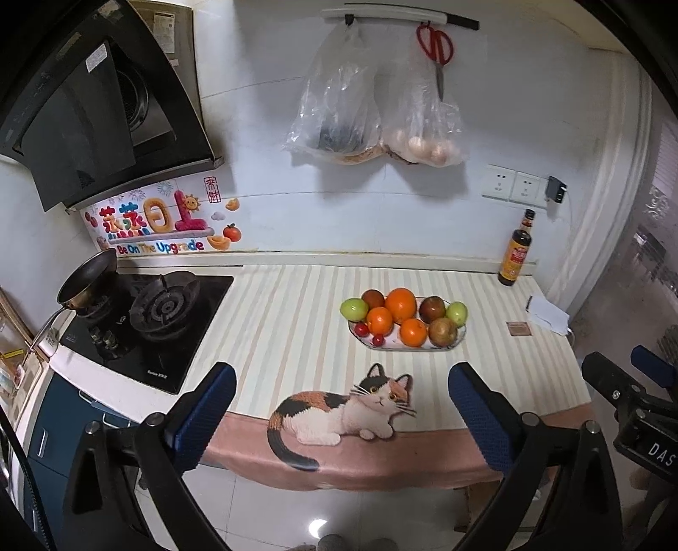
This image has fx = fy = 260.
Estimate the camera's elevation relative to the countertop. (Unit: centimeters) 48.4 cm.
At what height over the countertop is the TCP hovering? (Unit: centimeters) 37.1 cm.
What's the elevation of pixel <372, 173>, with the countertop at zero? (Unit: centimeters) 28.7 cm.
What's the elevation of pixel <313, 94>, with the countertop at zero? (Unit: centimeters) 49.0 cm.
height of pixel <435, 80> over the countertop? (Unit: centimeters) 53.3 cm.
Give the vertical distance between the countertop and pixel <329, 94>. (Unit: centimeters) 48.9 cm.
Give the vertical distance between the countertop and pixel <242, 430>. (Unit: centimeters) 0.0 cm.
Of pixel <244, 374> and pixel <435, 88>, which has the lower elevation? Pixel <244, 374>.
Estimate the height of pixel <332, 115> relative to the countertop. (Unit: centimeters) 44.5 cm.
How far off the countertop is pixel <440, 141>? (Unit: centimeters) 40.1 cm.
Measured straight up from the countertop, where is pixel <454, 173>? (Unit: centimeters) 30.5 cm.
